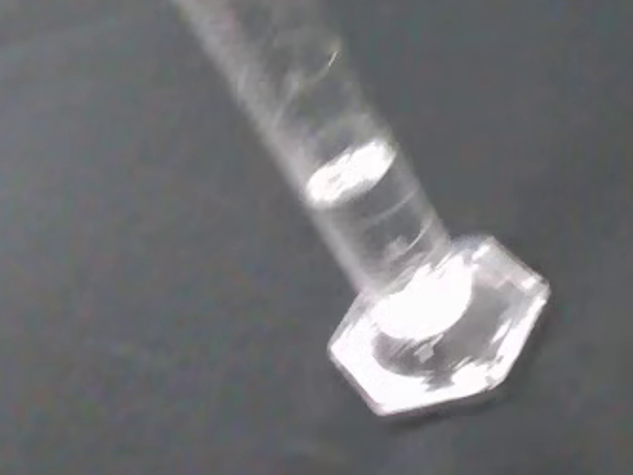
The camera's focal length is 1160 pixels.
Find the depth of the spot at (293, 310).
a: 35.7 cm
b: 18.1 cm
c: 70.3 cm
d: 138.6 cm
a: 35.7 cm
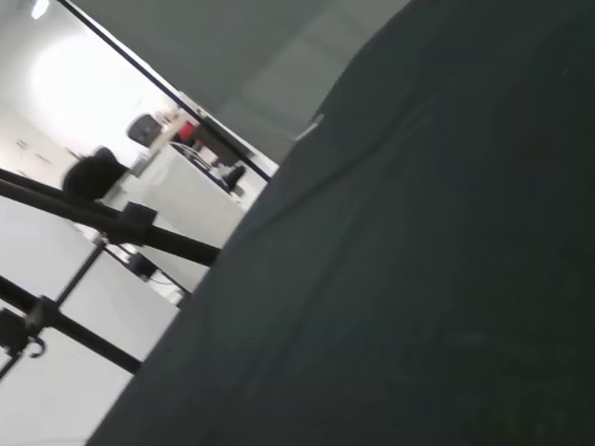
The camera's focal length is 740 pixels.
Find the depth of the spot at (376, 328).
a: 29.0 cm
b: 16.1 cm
a: 29.0 cm
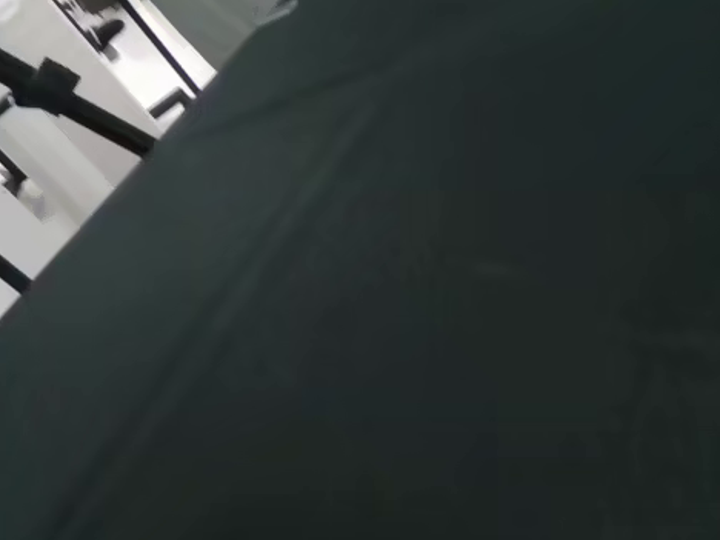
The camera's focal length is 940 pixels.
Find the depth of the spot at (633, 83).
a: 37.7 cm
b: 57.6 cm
a: 37.7 cm
